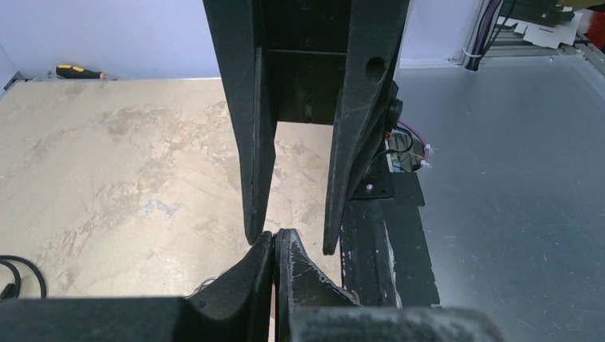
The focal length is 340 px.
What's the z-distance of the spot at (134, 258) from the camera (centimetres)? about 45.5 centimetres
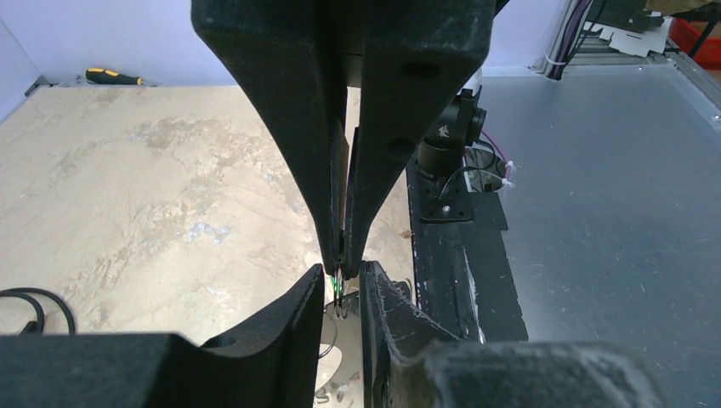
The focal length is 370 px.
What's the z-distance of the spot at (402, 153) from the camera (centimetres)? about 9.8 centimetres
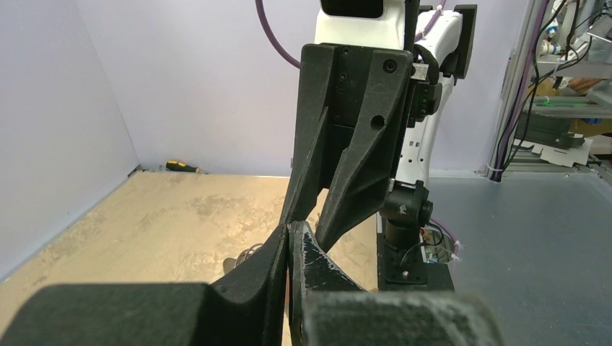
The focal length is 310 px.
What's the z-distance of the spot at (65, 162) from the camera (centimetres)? about 74.0 centimetres
